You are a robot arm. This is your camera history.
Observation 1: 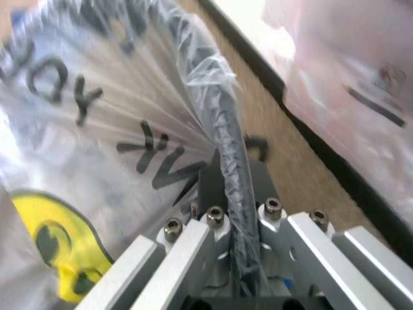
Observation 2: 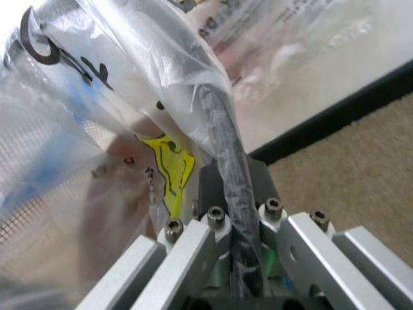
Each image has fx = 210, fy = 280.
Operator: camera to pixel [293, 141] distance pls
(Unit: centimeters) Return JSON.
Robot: {"answer_cm": 47.6}
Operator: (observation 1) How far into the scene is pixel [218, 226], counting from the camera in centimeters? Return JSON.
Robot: {"answer_cm": 9.1}
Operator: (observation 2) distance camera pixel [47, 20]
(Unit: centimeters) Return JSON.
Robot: {"answer_cm": 12.7}
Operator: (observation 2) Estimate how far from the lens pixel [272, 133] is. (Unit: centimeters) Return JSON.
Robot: {"answer_cm": 48.1}
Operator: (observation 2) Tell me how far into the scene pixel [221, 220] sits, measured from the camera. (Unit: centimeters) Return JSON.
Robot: {"answer_cm": 9.2}
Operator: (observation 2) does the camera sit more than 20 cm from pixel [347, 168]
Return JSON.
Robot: {"answer": true}
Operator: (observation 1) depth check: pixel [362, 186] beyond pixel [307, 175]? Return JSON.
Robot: {"answer": false}
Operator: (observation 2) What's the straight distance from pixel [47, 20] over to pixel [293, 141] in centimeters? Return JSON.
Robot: {"answer_cm": 46.1}
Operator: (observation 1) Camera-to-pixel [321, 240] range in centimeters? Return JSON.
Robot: {"answer_cm": 7.0}
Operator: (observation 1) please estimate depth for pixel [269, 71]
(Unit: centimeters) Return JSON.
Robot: {"answer_cm": 42.4}
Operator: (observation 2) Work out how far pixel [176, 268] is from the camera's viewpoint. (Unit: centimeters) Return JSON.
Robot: {"answer_cm": 6.6}
